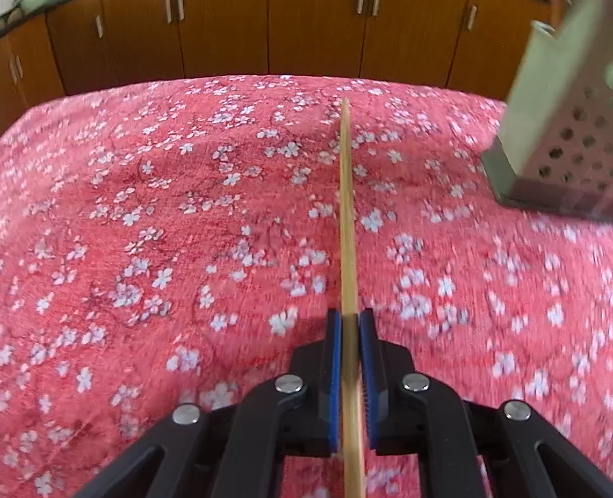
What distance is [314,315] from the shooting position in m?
0.135

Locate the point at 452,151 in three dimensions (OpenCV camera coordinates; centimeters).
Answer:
(9.9, -6.7, 20.5)

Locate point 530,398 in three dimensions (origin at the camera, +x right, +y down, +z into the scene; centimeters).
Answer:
(9.2, 6.5, 10.6)

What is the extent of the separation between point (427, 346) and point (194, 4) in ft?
4.683

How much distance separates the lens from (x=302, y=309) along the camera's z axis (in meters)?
0.136

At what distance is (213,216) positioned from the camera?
6.58 inches

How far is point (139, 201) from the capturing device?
175 millimetres

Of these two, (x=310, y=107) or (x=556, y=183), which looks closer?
(x=556, y=183)

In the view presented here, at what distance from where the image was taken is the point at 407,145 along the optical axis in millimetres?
206

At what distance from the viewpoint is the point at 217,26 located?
1080mm

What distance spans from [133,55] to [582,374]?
1689 millimetres

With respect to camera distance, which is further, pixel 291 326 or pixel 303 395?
pixel 291 326

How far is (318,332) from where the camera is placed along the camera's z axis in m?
0.130

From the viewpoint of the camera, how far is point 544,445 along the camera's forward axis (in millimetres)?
48

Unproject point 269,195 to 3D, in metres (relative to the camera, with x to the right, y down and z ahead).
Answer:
(-0.020, -0.028, 0.176)

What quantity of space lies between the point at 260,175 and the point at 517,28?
4.697ft

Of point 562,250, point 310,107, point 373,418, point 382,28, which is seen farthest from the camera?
point 382,28

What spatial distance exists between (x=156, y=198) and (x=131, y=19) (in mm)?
1446

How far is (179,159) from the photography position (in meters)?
0.196

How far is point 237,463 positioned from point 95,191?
192 millimetres

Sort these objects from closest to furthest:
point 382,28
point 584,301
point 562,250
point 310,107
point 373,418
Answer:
point 373,418 → point 584,301 → point 562,250 → point 310,107 → point 382,28

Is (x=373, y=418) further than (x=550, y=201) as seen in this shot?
No
